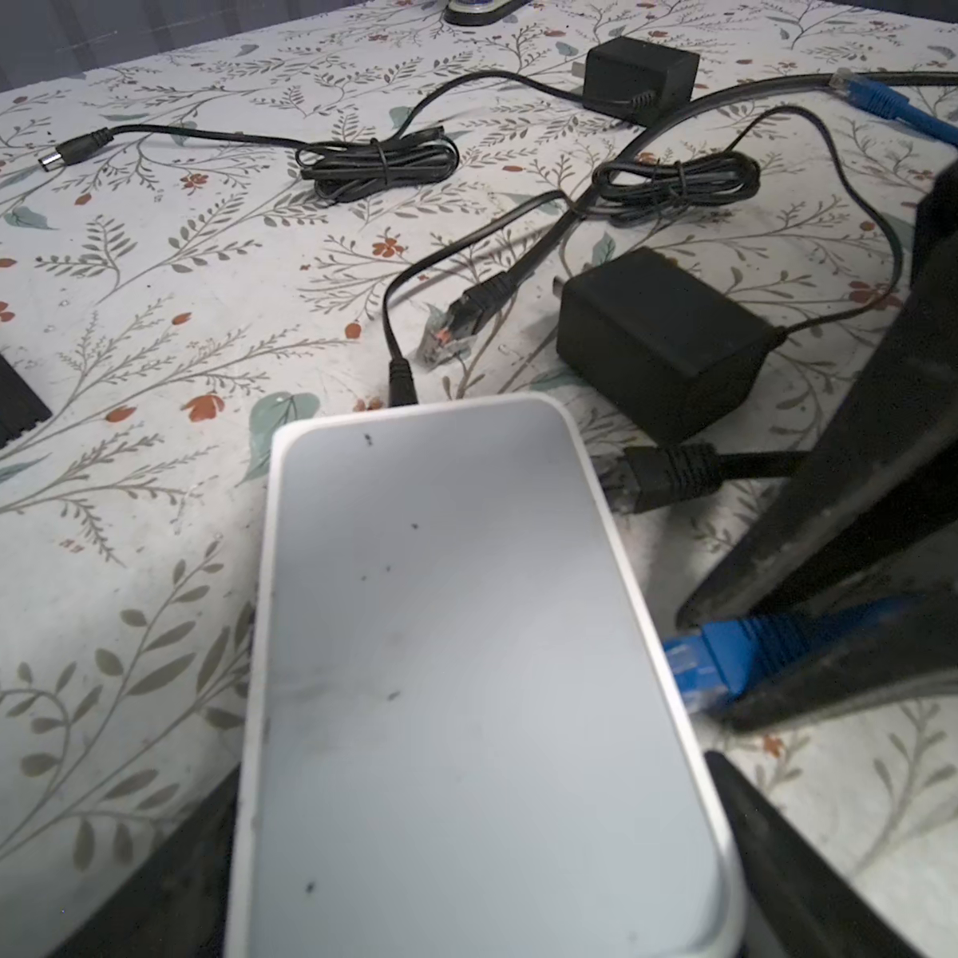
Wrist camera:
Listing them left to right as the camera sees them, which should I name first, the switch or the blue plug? the switch
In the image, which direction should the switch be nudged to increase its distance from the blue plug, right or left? left
